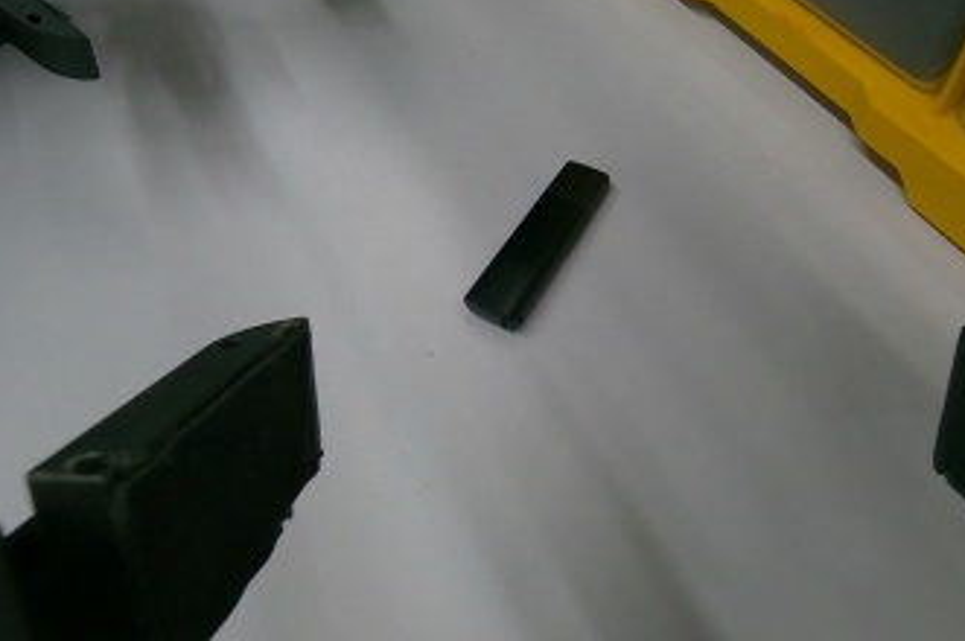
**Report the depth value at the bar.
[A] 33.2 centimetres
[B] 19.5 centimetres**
B

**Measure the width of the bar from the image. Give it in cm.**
1.8 centimetres

